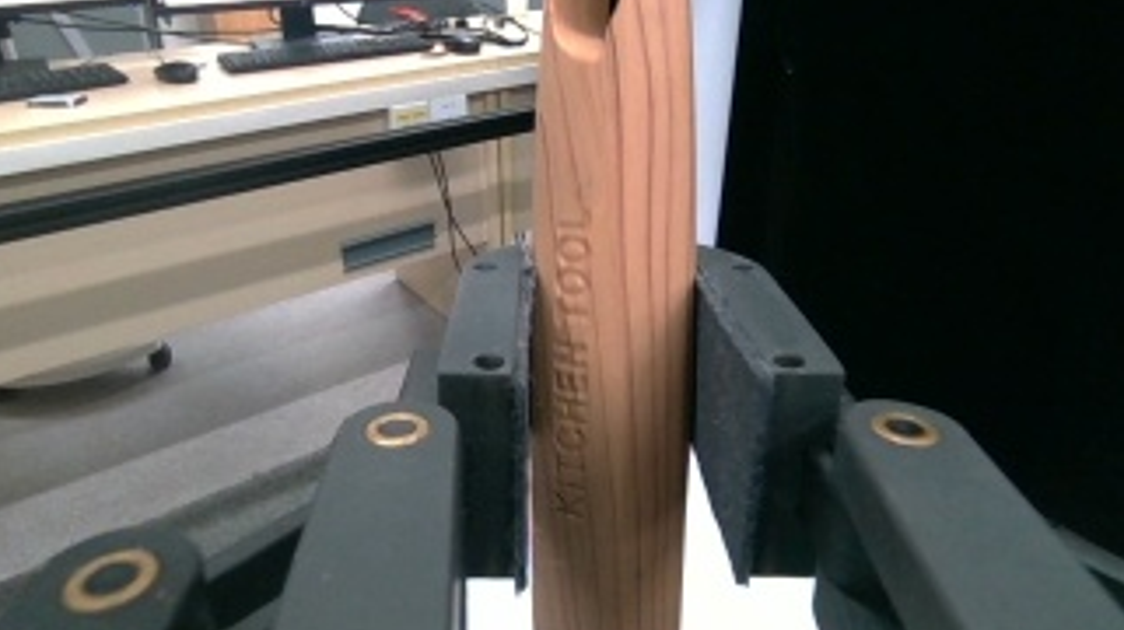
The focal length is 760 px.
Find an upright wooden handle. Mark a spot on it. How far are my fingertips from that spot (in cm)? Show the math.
Where the fingertips would meet: at (593, 317), depth ≈ 11.4 cm
Upright wooden handle: at (614, 197), depth ≈ 8.7 cm
Ahead = object depth − fingertip depth = 8.7 − 11.4 = -2.7 cm
Right of the fingertips ≈ 0.0 cm
Down from the fingertips ≈ -1.5 cm
Straight-line distance = √(ahead² + right² + down²) = √((-2.7)² + 0.0² + (-1.5)²) = 3.1 cm
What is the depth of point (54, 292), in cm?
134.1
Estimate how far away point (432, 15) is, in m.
2.122
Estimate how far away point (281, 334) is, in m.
2.162
